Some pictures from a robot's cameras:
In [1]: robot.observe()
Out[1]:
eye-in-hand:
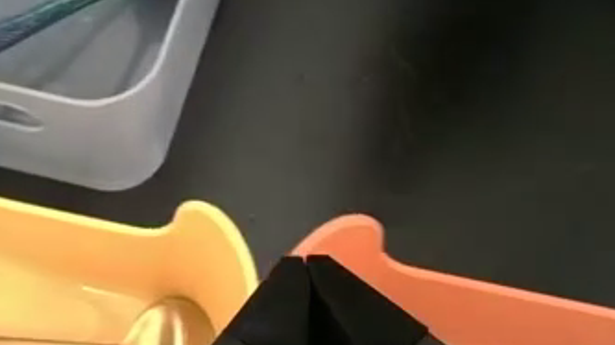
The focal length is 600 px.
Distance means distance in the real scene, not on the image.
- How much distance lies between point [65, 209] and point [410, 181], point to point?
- approximately 15.9 cm
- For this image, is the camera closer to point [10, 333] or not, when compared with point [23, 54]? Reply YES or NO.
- YES
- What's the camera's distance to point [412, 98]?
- approximately 31.1 cm
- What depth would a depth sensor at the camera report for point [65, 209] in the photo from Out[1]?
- approximately 25.6 cm
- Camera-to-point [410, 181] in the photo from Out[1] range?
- approximately 28.8 cm
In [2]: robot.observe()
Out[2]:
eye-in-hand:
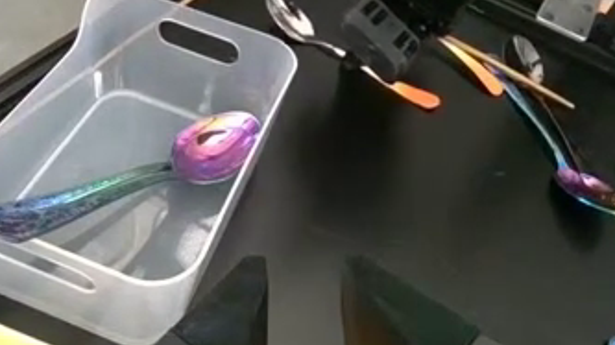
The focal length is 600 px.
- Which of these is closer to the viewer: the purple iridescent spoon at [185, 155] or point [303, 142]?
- the purple iridescent spoon at [185, 155]
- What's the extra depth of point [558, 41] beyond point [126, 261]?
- approximately 26.8 cm
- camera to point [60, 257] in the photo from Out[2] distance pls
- approximately 24.4 cm
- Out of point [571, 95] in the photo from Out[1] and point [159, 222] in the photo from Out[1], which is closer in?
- point [159, 222] in the photo from Out[1]
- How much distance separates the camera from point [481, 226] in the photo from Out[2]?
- approximately 42.8 cm
